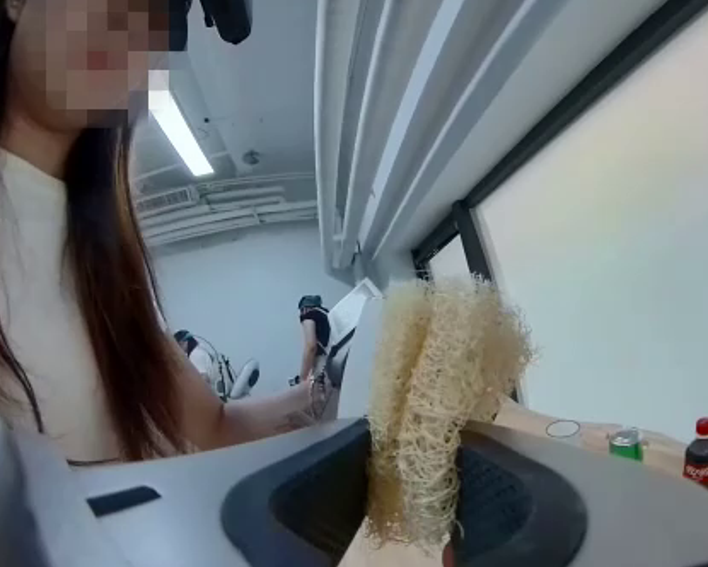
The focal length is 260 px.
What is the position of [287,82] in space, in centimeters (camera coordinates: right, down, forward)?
(-58.4, -157.8, 178.5)

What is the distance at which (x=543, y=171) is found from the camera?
2.838 ft

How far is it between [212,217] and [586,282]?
132.15 inches

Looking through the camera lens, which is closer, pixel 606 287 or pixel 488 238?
pixel 606 287

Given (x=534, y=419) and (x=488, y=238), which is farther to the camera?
(x=488, y=238)

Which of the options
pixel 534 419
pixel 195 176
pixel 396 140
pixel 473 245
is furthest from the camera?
pixel 195 176

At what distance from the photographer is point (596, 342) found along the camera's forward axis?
2.325 feet

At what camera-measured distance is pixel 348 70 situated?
0.759 m

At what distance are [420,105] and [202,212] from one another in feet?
9.053

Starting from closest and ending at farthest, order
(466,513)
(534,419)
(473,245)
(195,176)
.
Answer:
1. (466,513)
2. (534,419)
3. (473,245)
4. (195,176)

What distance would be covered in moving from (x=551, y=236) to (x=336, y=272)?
8.260 ft

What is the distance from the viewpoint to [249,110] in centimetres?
199.6

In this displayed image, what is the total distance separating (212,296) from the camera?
298.6cm

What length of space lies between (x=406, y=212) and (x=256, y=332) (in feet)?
7.225

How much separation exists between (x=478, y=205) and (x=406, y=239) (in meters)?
0.779

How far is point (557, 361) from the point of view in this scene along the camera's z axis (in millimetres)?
920

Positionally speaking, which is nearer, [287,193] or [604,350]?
[604,350]

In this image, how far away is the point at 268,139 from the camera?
2.379 meters

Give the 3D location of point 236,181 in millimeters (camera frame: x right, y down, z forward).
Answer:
(-1368, -1146, 2822)

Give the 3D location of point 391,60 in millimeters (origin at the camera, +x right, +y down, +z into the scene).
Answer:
(95, -762, 722)

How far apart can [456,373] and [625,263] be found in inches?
38.63

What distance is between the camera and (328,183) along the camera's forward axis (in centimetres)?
147.9

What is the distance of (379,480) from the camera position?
3.43 inches
